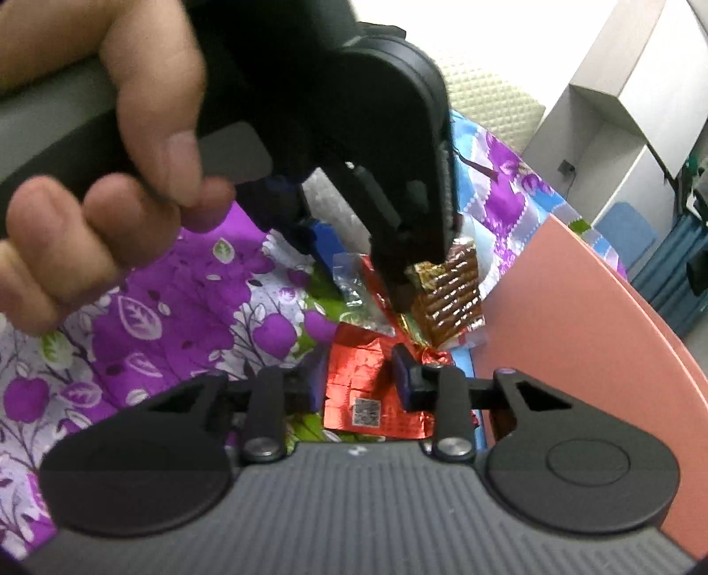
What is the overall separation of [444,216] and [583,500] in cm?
11.2

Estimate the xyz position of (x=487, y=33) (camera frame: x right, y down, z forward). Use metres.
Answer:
(0.731, -1.371, 1.394)

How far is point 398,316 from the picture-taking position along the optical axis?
20.3 centimetres

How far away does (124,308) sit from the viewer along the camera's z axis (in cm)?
11.7

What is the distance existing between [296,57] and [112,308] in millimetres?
123

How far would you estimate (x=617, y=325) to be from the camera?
0.399 feet

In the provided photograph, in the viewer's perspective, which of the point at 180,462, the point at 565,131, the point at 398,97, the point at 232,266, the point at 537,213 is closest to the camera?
the point at 180,462

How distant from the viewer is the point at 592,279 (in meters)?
0.151

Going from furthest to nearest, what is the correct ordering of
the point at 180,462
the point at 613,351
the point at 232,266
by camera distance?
the point at 232,266, the point at 613,351, the point at 180,462

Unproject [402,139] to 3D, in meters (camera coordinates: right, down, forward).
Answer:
(0.014, -0.044, 0.100)

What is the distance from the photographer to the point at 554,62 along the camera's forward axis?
1.438m

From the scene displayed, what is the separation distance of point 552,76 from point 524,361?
6.976ft

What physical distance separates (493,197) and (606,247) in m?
0.397

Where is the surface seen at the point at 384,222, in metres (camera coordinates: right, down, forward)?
(0.011, -0.023, 0.147)

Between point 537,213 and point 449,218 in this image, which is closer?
point 449,218

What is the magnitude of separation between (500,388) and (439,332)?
0.429 ft

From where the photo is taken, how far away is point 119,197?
0.060 meters

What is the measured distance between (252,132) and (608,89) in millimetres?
1926

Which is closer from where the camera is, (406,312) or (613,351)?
(613,351)

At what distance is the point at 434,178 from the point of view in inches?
4.34

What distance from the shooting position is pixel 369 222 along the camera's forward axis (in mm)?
151

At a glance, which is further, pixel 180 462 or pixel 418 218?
pixel 418 218

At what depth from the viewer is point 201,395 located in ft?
0.241
